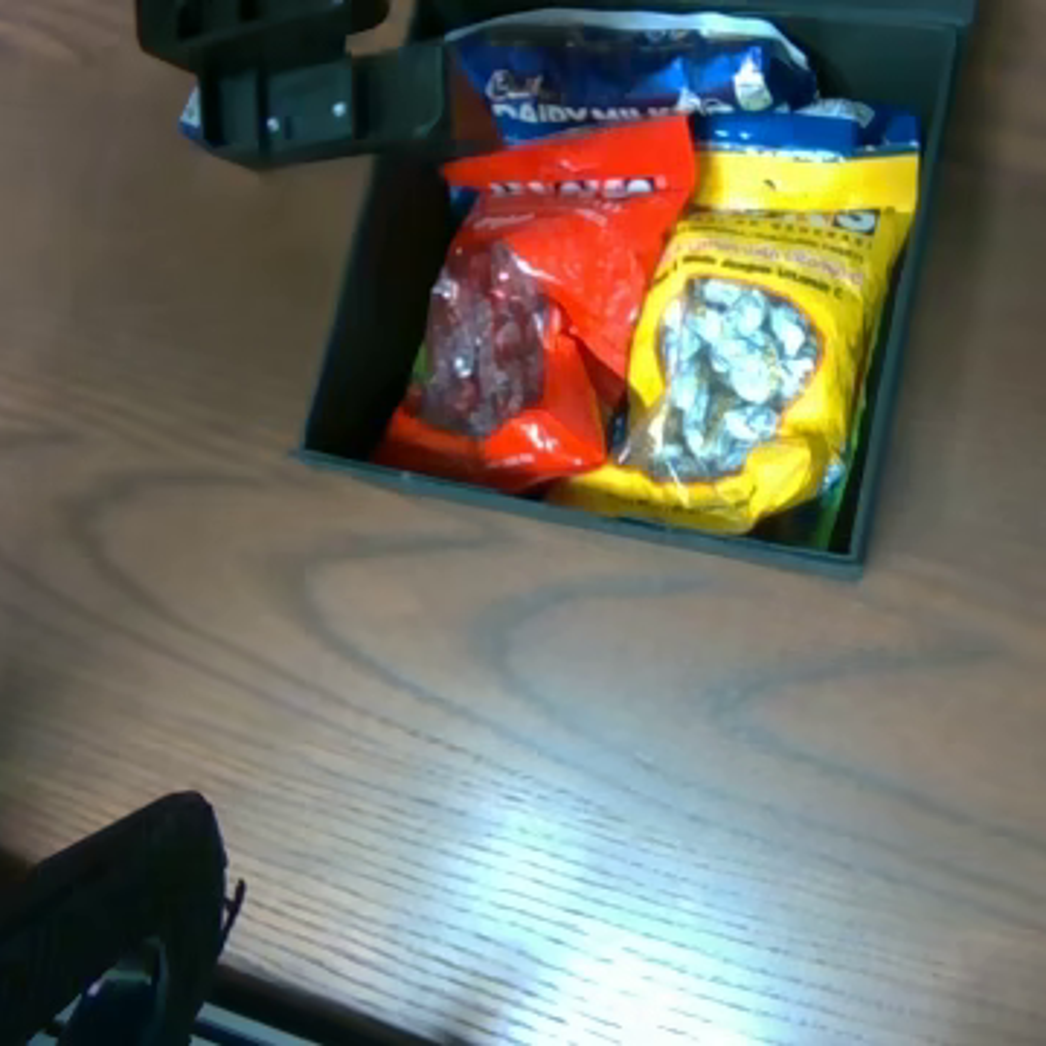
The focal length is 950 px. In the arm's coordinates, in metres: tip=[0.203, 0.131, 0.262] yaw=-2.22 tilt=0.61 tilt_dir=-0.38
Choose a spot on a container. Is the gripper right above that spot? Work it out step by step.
Container: pixel (881, 47)
Spot straight below the gripper: (800, 721)
Offset right in the picture ≈ 0.036 m
Offset up in the picture ≈ 0.228 m
Picture right, in the arm's axes = (cos(yaw), sin(yaw)) = (cos(-2.22), sin(-2.22)) = (-0.605, -0.797)
Picture up, in the arm's axes = (-sin(yaw), cos(yaw)) = (0.797, -0.605)
Move = offset right × picture right + offset up × picture up = 0.036 × (-0.605, -0.797) + 0.228 × (0.797, -0.605) = (0.160, -0.167) m
Target = tip + move = (0.203, 0.131) + (0.160, -0.167) = (0.363, -0.036) m
Length of the move = √(0.160² + (-0.167)²) = 0.231 m
Lined up (within 0.02 m)? 0.231 ≥ 0.02, so no
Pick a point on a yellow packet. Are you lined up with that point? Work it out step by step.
Yellow packet: pixel (771, 286)
Spot straight below the gripper: (800, 721)
Offset right in the picture ≈ -0.004 m
Offset up in the picture ≈ 0.149 m
Picture right, in the arm's axes = (cos(yaw), sin(yaw)) = (cos(-2.22), sin(-2.22)) = (-0.605, -0.797)
Picture up, in the arm's axes = (-sin(yaw), cos(yaw)) = (0.797, -0.605)
Move = offset right × picture right + offset up × picture up = -0.004 × (-0.605, -0.797) + 0.149 × (0.797, -0.605) = (0.121, -0.087) m
Target = tip + move = (0.203, 0.131) + (0.121, -0.087) = (0.324, 0.044) m
Length of the move = √(0.121² + (-0.087)²) = 0.149 m
Lined up (within 0.02 m)? 0.149 ≥ 0.02, so no
